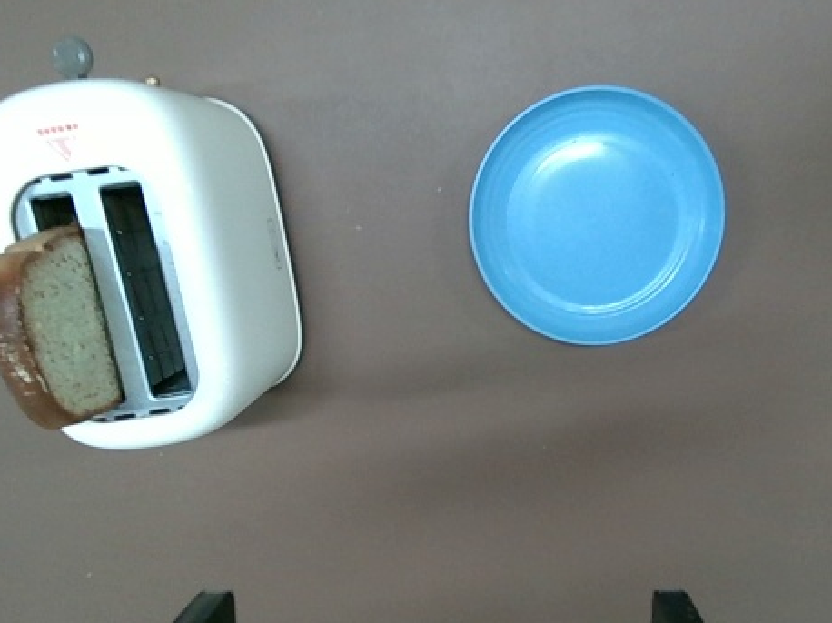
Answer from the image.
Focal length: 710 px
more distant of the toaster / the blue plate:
blue plate
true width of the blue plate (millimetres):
199
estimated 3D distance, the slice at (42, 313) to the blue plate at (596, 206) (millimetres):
387
